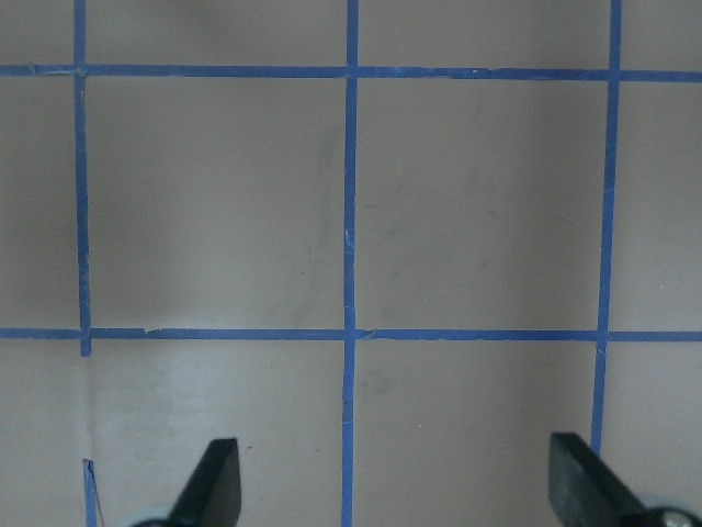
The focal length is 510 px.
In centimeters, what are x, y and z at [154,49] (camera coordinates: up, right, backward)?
(18.9, -17.7, -45.2)

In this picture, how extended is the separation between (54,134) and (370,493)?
44.5cm

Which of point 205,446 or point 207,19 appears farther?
point 205,446

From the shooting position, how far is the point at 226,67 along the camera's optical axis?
1.489 ft

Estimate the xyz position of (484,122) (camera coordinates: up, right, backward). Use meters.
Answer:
(0.128, 0.118, -0.462)

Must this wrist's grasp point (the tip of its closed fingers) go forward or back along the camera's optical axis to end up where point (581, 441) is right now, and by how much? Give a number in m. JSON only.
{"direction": "back", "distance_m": 0.024}

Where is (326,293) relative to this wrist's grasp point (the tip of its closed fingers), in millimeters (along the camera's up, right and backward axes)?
(30, -37, -315)

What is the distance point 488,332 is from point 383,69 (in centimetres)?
25.9

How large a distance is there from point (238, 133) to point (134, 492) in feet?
1.170

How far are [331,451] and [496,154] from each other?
319mm

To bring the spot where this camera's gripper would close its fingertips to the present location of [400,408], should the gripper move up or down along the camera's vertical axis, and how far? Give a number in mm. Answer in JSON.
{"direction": "down", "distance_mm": 81}

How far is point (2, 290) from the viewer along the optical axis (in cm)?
47.1

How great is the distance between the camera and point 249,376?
1.581 ft

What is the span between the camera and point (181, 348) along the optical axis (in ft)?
1.569

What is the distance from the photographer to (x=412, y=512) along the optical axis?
1.632ft

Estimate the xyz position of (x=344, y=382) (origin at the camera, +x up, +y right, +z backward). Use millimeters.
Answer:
(-113, -8, -484)

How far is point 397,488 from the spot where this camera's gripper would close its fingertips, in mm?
372

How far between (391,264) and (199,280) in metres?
0.178

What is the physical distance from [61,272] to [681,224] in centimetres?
57.6

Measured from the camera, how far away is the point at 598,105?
0.461 metres

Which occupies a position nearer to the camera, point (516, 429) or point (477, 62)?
point (477, 62)

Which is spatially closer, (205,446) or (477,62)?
(477,62)

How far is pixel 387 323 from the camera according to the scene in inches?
18.85

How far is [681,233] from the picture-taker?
18.67 inches

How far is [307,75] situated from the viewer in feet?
1.494
